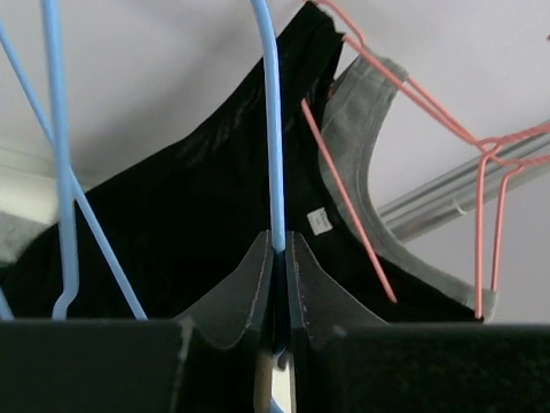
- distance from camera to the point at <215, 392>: 4.4 cm
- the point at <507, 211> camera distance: 73.6 cm
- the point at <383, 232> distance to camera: 42.5 cm
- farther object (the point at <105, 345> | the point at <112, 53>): the point at <112, 53>
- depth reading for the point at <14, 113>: 46.2 cm
